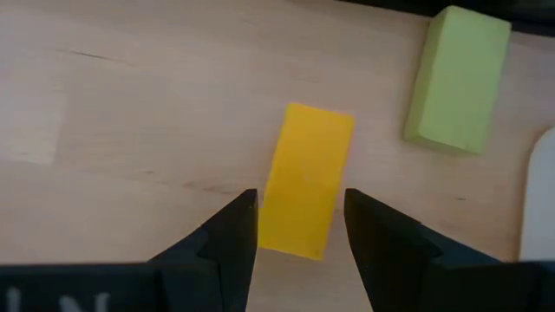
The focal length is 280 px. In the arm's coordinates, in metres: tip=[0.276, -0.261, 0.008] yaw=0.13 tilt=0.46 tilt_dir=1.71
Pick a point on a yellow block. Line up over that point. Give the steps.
Yellow block: pixel (305, 177)
Where the gripper would land: (301, 203)
Error right in the image ≈ 0.002 m
Error up in the image ≈ 0.012 m
Image right, in the arm's axes = (cos(yaw), sin(yaw)) = (cos(0.13), sin(0.13)) = (0.992, 0.130)
Image up, in the arm's axes = (-sin(yaw), cos(yaw)) = (-0.130, 0.992)
Move = error right * image right + error up * image up = 0.002 * (0.992, 0.130) + 0.012 * (-0.130, 0.992) = (0.000, 0.012) m
Target = tip + move = (0.276, -0.261) + (0.000, 0.012) = (0.276, -0.249) m
Distance to move = sqrt(0.000^2 + 0.012^2) = 0.012 m
Lined up to begin with (within 0.02 m)? 0.012 < 0.02, so yes
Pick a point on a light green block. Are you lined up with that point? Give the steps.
Light green block: pixel (458, 78)
Where the gripper would land: (301, 203)
Error right in the image ≈ 0.072 m
Error up in the image ≈ 0.056 m
Image right, in the arm's axes = (cos(yaw), sin(yaw)) = (cos(0.13), sin(0.13)) = (0.992, 0.130)
Image up, in the arm's axes = (-sin(yaw), cos(yaw)) = (-0.130, 0.992)
Move = error right * image right + error up * image up = 0.072 * (0.992, 0.130) + 0.056 * (-0.130, 0.992) = (0.064, 0.065) m
Target = tip + move = (0.276, -0.261) + (0.064, 0.065) = (0.340, -0.196) m
Distance to move = sqrt(0.064^2 + 0.065^2) = 0.091 m
Lined up (within 0.02 m)? 0.091 >= 0.02, so no
